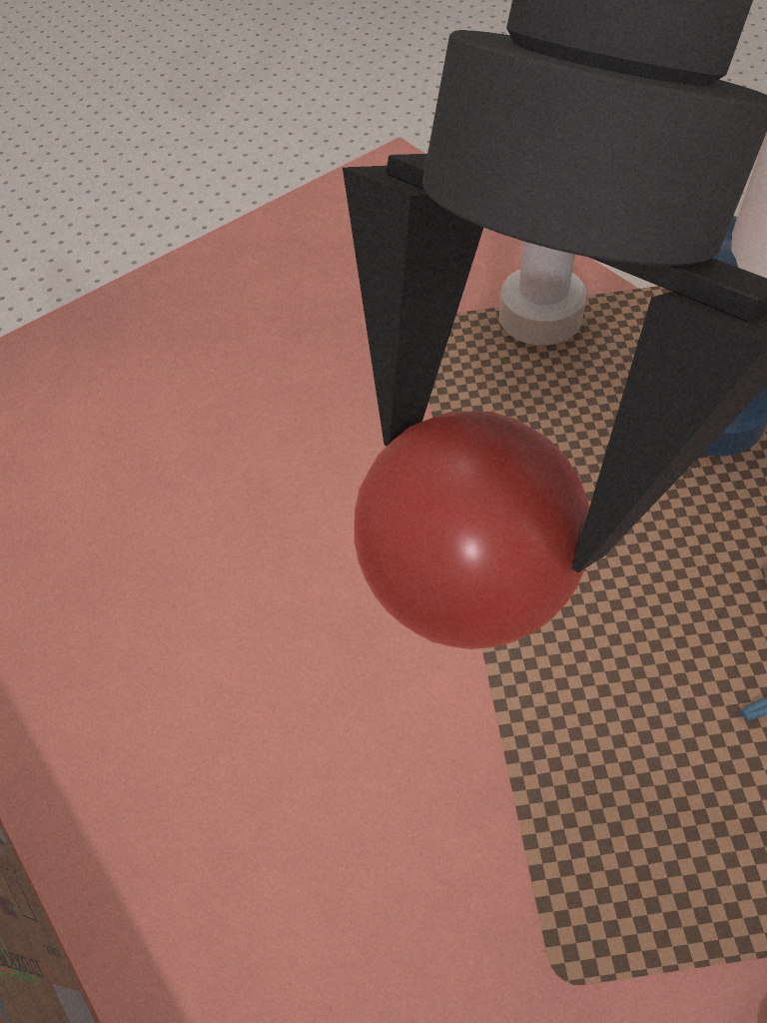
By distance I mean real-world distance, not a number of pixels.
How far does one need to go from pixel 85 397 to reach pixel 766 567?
55.7 centimetres

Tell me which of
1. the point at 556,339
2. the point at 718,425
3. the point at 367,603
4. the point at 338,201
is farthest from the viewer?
the point at 338,201

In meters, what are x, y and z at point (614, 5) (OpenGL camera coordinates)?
(0.050, 0.109, -0.177)

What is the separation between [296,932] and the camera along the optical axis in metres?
0.457

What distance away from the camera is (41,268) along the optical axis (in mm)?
1849

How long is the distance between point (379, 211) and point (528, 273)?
1.475 feet

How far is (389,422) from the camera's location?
28.9cm

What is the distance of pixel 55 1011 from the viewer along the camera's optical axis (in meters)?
0.498

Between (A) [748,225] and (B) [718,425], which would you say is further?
(A) [748,225]

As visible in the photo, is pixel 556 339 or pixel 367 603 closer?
pixel 367 603

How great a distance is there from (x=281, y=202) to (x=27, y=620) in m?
0.505

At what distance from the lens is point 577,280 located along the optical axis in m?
0.703

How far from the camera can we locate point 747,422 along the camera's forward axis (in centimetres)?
60.2

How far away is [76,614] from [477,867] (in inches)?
12.71

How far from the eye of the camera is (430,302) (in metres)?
0.270

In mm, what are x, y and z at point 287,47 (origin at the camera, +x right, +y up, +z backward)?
(-278, 1340, -2371)

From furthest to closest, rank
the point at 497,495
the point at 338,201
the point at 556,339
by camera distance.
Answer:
the point at 338,201, the point at 556,339, the point at 497,495

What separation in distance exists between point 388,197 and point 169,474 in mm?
448

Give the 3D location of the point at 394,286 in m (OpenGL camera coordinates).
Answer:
(0.004, 0.071, -0.259)

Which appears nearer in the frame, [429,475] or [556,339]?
[429,475]

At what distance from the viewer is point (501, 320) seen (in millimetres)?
717

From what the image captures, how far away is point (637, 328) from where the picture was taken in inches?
28.13
